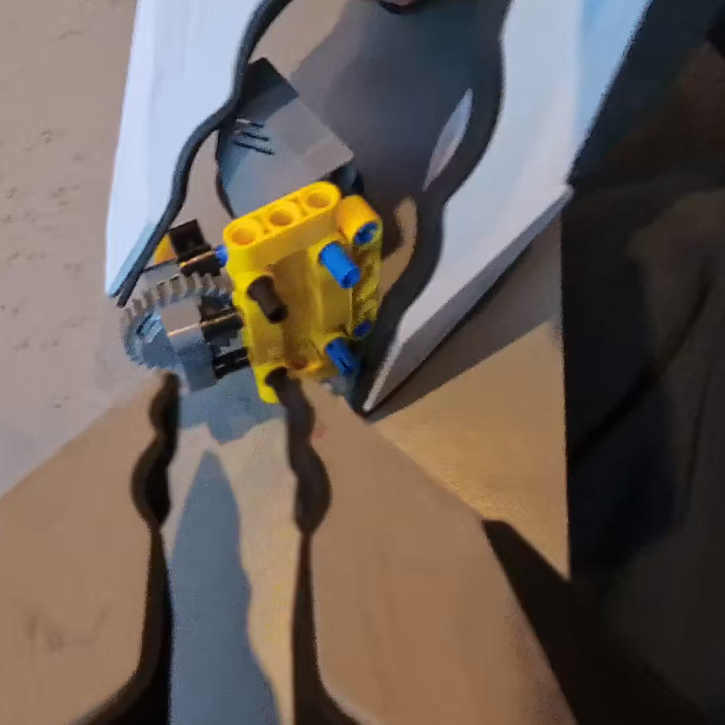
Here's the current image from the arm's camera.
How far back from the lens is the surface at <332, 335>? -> Around 15.8 cm.
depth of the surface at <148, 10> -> Around 13.6 cm.
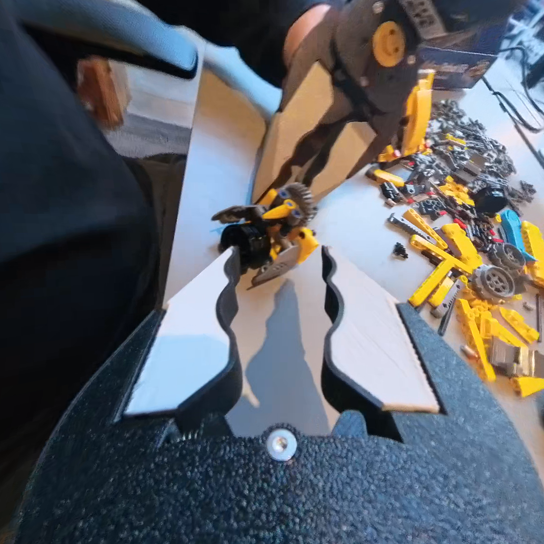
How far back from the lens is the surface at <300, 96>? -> Around 18.0 cm.
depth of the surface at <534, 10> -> Around 256.5 cm.
